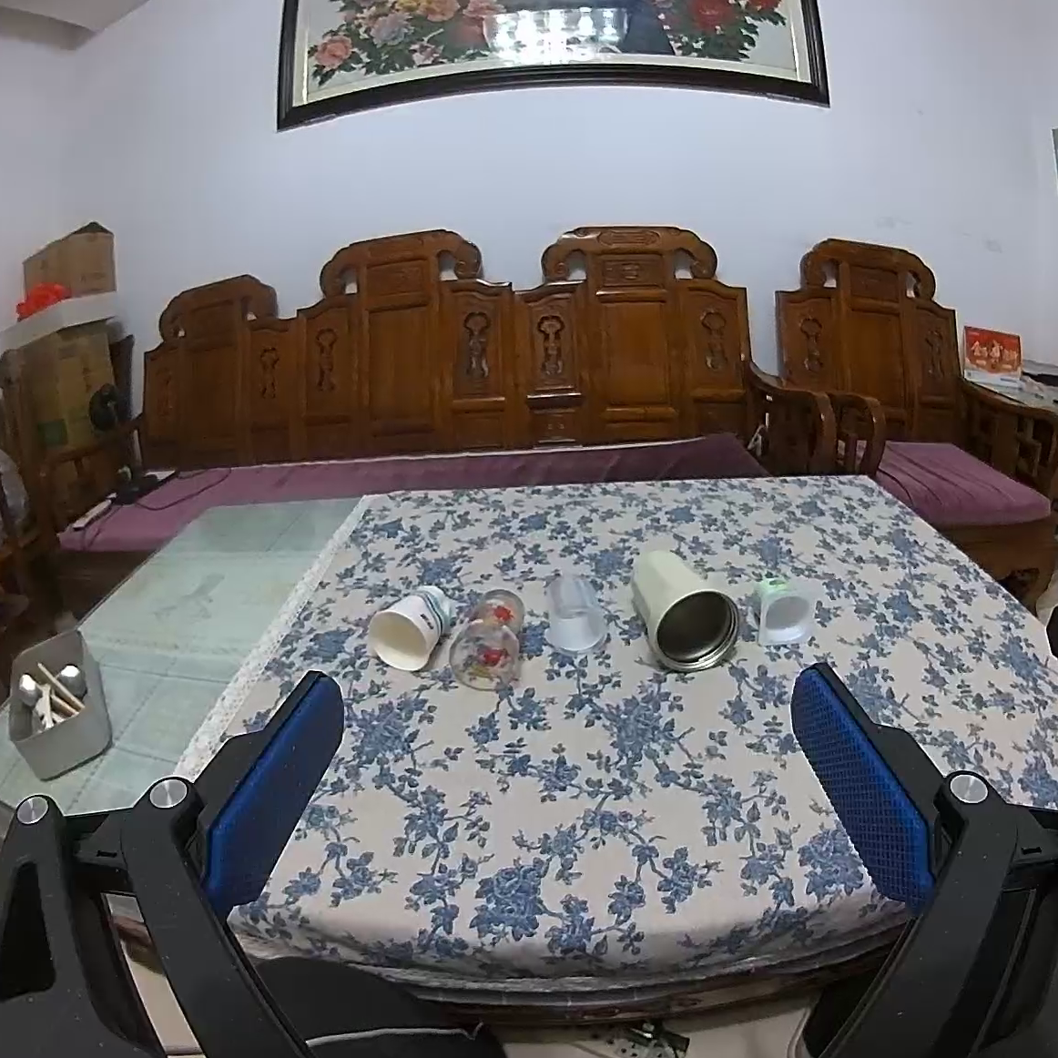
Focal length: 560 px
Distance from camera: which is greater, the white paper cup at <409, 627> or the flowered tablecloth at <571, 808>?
white paper cup
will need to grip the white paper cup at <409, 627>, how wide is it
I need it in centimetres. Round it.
7
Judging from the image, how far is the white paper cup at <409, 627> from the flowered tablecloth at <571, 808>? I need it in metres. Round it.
0.25
